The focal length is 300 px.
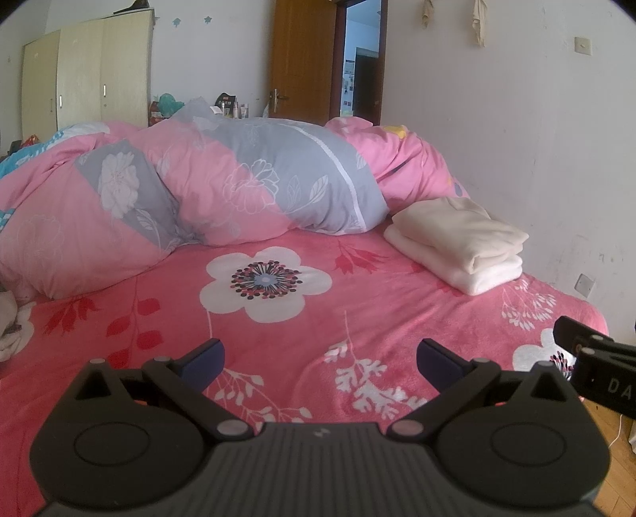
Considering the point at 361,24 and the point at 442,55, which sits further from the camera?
the point at 361,24

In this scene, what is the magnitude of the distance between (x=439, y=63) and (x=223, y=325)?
1.83 m

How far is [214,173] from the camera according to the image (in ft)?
1.75

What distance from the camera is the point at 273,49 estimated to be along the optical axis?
179.8 cm

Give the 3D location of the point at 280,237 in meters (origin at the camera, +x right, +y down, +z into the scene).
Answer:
(-0.098, -0.082, 0.704)

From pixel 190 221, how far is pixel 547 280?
1.51 m

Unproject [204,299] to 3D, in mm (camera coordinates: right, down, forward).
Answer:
(-206, 48, 498)

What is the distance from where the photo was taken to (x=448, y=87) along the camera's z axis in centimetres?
136.9

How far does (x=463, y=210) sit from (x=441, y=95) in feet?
4.06

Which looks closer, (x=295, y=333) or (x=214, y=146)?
(x=295, y=333)

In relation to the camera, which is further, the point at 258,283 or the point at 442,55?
the point at 442,55

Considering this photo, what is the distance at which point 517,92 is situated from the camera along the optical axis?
1.01 meters

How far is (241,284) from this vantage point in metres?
0.54

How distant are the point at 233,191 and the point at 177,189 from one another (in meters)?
0.12

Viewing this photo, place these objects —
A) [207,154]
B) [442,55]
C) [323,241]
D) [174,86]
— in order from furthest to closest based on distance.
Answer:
[174,86]
[442,55]
[323,241]
[207,154]

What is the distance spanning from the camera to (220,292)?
1.700 ft

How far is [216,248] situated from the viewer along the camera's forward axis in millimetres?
642

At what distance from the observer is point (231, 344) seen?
40.9 cm

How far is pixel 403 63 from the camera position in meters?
1.58

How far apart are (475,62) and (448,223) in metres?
1.31

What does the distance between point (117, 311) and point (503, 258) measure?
76.6 centimetres

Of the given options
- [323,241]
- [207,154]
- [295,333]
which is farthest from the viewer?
[323,241]

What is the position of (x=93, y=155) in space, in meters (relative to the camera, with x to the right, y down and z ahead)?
(-0.478, -0.245, 0.448)
